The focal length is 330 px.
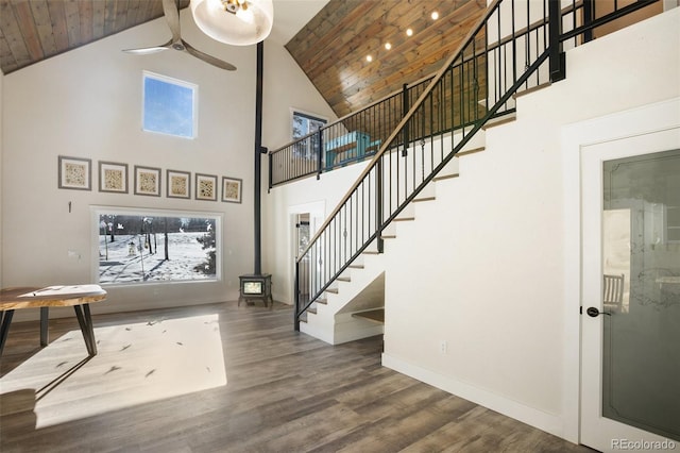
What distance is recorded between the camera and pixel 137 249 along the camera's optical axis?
22.1 feet

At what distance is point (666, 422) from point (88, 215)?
7.93m

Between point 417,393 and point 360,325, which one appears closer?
point 417,393

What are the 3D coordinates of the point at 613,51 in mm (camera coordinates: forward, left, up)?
(2145, -1764, 1127)

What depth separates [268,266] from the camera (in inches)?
322

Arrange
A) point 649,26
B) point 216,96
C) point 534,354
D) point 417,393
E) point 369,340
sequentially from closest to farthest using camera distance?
point 649,26 → point 534,354 → point 417,393 → point 369,340 → point 216,96

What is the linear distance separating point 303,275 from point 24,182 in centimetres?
544

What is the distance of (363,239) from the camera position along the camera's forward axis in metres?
4.81

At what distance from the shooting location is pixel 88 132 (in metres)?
6.19

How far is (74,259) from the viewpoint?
237 inches

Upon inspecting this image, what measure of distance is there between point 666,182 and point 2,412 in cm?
502

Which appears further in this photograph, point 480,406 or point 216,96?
point 216,96

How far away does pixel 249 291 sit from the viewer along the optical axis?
705cm

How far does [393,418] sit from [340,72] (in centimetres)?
777

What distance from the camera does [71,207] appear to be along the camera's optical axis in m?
6.01

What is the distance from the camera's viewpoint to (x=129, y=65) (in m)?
6.52

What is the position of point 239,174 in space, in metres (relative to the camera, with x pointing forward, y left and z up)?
(7.83, 2.36, 1.21)

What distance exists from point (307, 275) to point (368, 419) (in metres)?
5.65

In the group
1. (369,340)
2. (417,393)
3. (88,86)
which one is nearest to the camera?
(417,393)

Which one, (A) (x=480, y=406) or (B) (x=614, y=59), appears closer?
(B) (x=614, y=59)

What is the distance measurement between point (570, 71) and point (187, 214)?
698 centimetres

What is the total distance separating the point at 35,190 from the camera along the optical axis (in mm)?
5734

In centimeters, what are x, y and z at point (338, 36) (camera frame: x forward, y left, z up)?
(751, 4, 428)
